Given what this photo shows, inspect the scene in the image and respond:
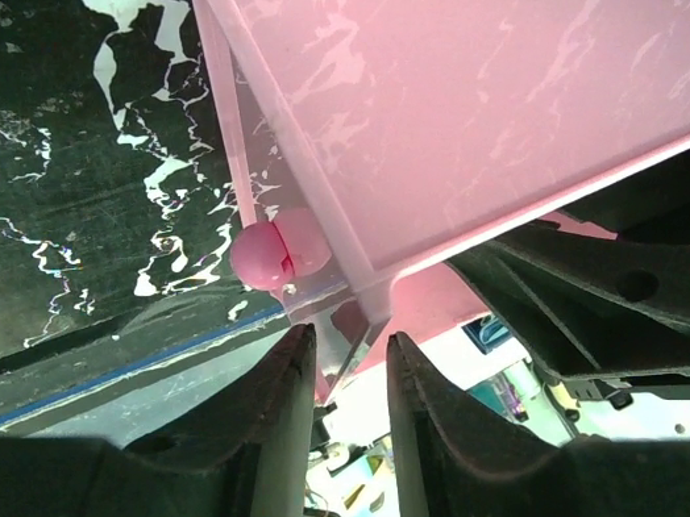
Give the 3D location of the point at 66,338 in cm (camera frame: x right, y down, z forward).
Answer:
(-12.6, 3.6, 25.9)

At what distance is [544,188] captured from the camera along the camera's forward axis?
3.73 inches

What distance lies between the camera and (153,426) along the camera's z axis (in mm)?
566

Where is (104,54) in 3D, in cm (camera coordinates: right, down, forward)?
(-4.9, -4.2, 11.7)

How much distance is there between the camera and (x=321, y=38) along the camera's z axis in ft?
0.314

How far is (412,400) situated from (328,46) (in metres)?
0.060

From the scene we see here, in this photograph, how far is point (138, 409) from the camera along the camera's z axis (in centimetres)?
44.9

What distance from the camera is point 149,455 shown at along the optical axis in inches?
2.56

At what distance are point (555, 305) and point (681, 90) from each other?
0.077 m

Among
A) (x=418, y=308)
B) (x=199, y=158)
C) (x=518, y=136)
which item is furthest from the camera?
(x=418, y=308)

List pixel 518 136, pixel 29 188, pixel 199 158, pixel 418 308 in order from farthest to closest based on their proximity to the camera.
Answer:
pixel 418 308, pixel 199 158, pixel 29 188, pixel 518 136

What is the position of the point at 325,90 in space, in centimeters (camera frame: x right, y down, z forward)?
(-0.3, -2.8, 9.4)

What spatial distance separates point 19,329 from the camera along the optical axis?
21.7cm

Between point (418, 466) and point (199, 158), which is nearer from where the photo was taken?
point (418, 466)

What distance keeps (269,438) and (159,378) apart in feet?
1.092

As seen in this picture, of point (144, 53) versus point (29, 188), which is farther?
point (29, 188)

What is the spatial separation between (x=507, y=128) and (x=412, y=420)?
5.1cm

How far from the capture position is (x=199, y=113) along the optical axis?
5.92 inches

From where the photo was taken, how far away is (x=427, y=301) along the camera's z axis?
232 millimetres

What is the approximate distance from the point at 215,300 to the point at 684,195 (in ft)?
0.726

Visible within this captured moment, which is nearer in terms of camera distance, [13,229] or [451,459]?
[451,459]

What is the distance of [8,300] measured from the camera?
192mm
